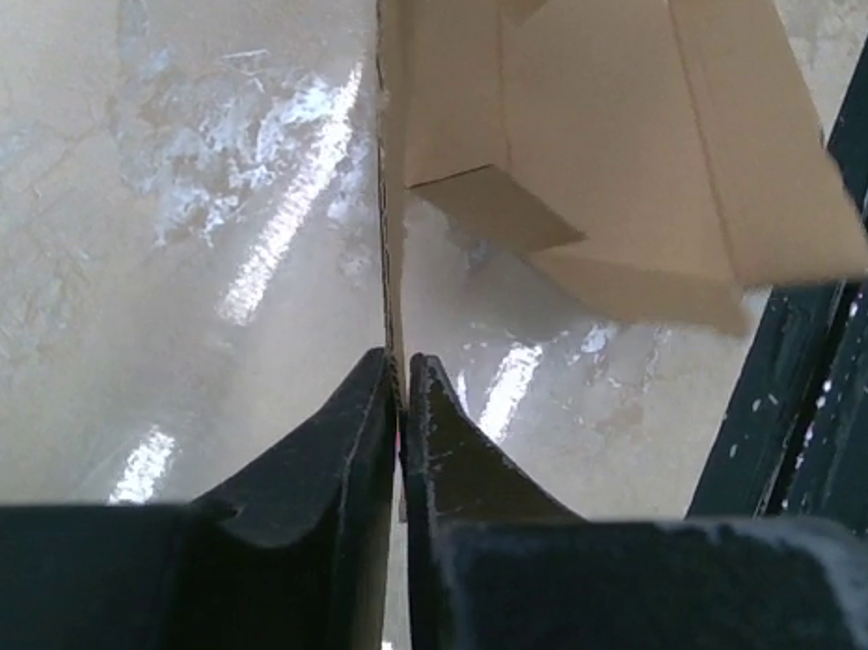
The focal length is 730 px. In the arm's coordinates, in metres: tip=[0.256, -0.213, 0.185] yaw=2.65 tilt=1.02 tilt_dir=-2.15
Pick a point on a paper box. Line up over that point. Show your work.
Paper box: at (613, 125)
Spot straight below the gripper: (365, 369)
Offset right in the image: about 0.093 m
Offset up in the image: about 0.094 m
Image right, in the arm's axes = (cos(yaw), sin(yaw)) = (cos(2.65), sin(2.65)) = (-0.882, 0.472)
Image up, in the arm's axes = (-sin(yaw), cos(yaw)) = (-0.472, -0.882)
Move = offset right * image right + offset up * image up = 0.093 * (-0.882, 0.472) + 0.094 * (-0.472, -0.882) = (-0.126, -0.039) m
Goal = tip + move = (0.256, -0.213) + (-0.126, -0.039) = (0.130, -0.252) m
Distance to move = sqrt((-0.126)^2 + (-0.039)^2) = 0.132 m
Already lined up (within 0.02 m)? 0.132 >= 0.02, so no
